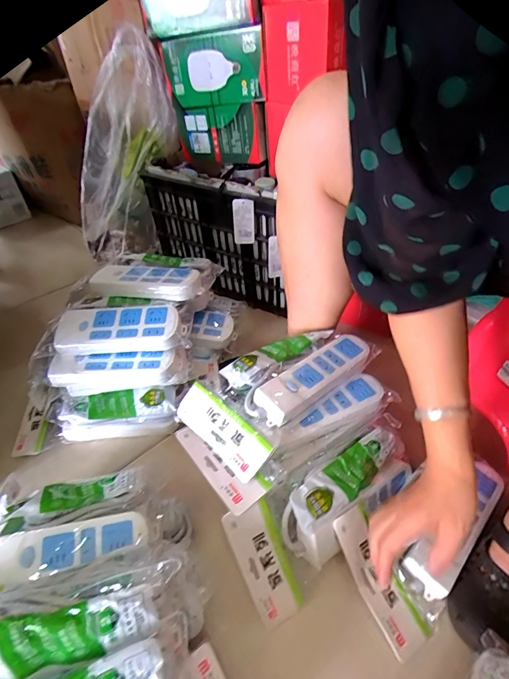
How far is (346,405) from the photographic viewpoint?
497mm

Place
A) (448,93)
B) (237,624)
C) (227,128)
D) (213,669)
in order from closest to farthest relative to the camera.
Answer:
(448,93)
(213,669)
(237,624)
(227,128)

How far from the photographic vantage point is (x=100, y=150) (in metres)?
0.819

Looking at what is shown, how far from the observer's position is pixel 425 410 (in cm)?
38.4

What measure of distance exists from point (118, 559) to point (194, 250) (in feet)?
2.176

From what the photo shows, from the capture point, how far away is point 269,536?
41.8 centimetres

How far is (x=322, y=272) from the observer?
486 mm

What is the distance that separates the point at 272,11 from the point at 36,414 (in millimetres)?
761

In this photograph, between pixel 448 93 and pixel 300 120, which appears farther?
pixel 300 120

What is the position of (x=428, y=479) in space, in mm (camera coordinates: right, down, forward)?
(186, 148, 383)

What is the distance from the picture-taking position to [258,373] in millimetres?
495

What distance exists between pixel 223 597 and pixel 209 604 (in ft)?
0.062

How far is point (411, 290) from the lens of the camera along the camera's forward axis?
340 millimetres

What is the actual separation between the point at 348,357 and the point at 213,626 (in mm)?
372

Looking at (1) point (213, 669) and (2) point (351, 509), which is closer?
(1) point (213, 669)

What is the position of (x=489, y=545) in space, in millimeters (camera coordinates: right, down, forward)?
(286, 251, 438)

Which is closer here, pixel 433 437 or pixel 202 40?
pixel 433 437

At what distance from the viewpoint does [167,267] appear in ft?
2.122

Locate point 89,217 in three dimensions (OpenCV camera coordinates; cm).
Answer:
(-42.1, -30.9, 91.6)

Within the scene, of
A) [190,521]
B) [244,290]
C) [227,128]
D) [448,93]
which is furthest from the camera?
[244,290]

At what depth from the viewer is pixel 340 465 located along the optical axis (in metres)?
0.459

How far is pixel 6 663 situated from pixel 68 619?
2.05 inches

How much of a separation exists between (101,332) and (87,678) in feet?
1.323
